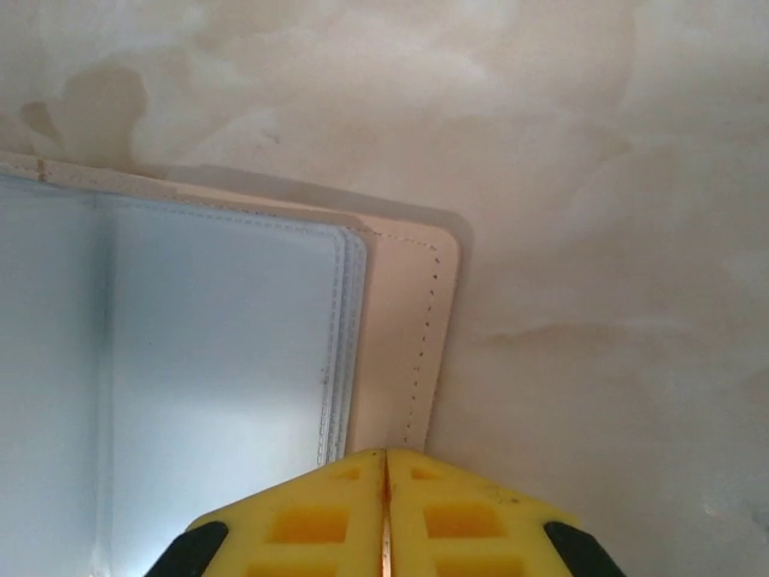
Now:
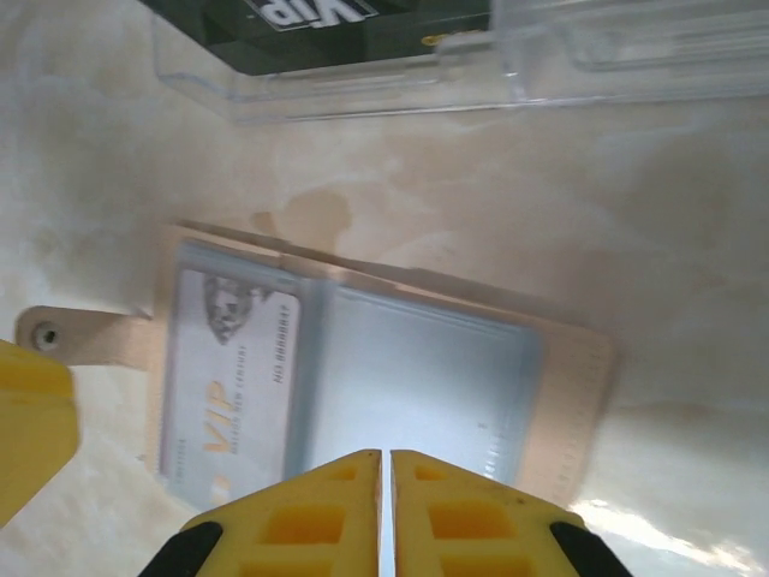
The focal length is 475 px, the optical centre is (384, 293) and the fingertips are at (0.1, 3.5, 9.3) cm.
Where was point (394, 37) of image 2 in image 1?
out of view
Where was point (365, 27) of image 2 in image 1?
out of view
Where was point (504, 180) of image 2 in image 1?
[341, 26]
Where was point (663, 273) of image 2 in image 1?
[550, 144]
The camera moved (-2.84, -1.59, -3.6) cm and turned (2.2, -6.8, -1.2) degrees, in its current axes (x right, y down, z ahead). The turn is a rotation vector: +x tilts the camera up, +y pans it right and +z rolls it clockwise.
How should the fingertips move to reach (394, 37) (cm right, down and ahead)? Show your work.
Match in image 1: out of view, so can't triangulate
Estimated depth ≈ 12.0 cm
Right of the camera = (x - centre x) * depth / focal length = (394 - 384) * 12.0 / 475 = 0.3 cm
Down from the camera = (y - centre y) * depth / focal length = (37 - 293) * 12.0 / 475 = -6.5 cm
Offset = (right, down, depth) - fingertips = (0.3, -6.5, 12.0) - (0.1, 3.5, 9.3) = (0.2, -10.0, 2.7) cm
If I closed now, would that point be between the fingertips? no
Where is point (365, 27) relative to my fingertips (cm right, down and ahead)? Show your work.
Match in image 1: out of view, so can't triangulate
Estimated depth ≈ 11.7 cm
Right of the camera = (x - centre x) * depth / focal length = (365 - 384) * 11.7 / 475 = -0.5 cm
Down from the camera = (y - centre y) * depth / focal length = (27 - 293) * 11.7 / 475 = -6.6 cm
Offset = (right, down, depth) - fingertips = (-0.5, -6.6, 11.7) - (0.1, 3.5, 9.3) = (-0.6, -10.1, 2.4) cm
If I closed now, would that point be between the fingertips? no
